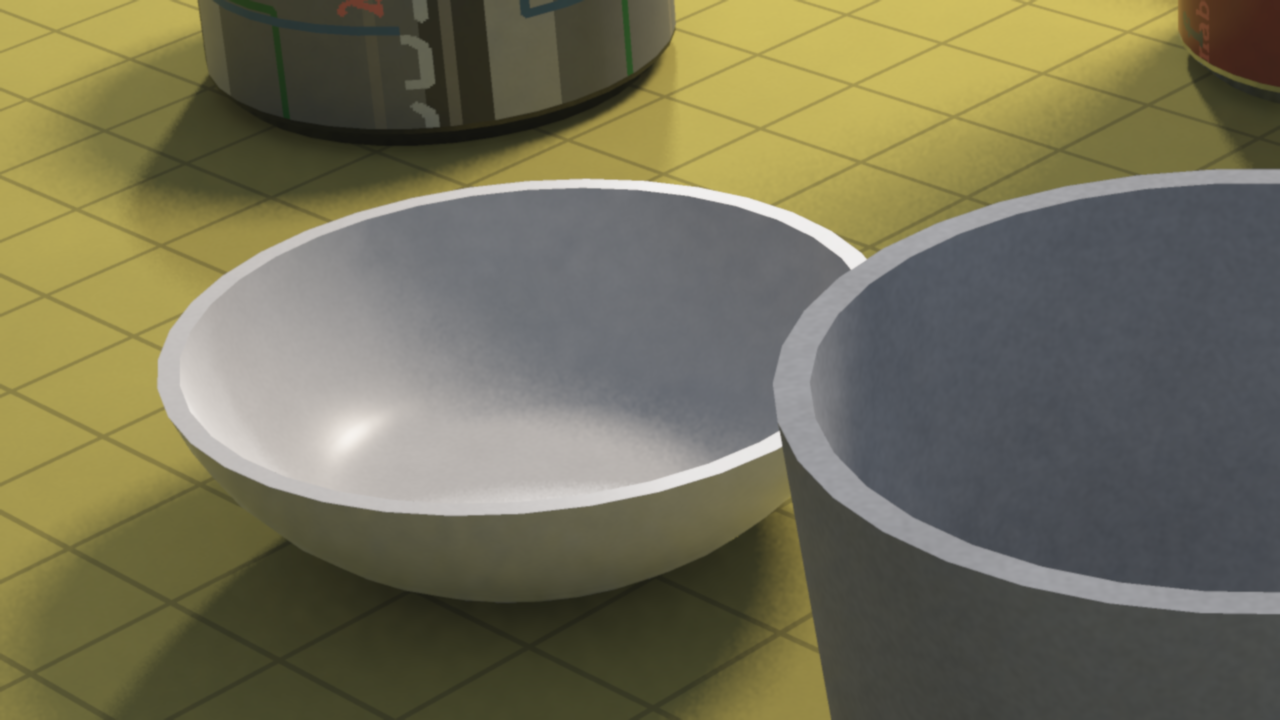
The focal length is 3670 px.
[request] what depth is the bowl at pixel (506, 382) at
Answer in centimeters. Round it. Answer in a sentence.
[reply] The bowl at pixel (506, 382) sits about 54 cm away.
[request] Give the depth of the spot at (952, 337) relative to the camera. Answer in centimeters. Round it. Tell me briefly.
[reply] Somewhere near 32 cm.
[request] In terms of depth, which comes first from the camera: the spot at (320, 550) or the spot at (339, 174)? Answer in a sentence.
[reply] The closer one is the spot at (320, 550).
